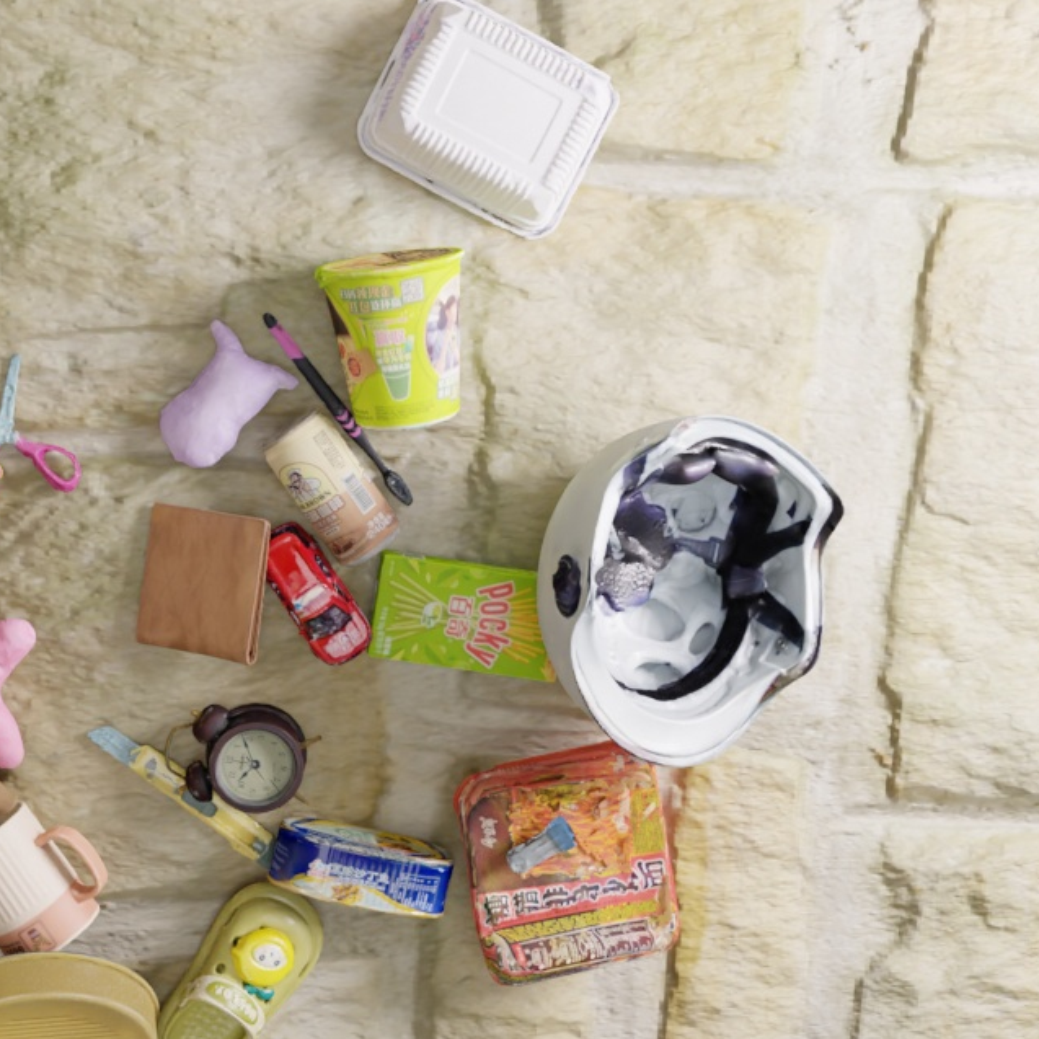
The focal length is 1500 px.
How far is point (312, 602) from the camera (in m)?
1.153
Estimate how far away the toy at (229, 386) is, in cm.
115.3
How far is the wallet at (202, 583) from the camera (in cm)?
116.9
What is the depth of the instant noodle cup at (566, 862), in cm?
121.6
